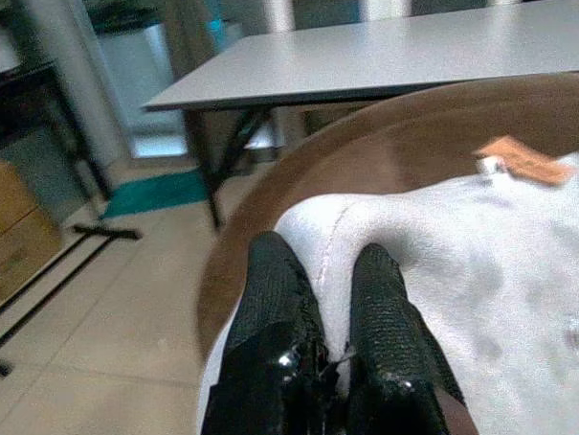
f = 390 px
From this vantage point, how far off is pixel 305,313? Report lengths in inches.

2.5

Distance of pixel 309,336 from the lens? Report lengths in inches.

2.4

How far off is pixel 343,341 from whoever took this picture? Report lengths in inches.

2.7

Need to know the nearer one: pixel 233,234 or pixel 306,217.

pixel 306,217

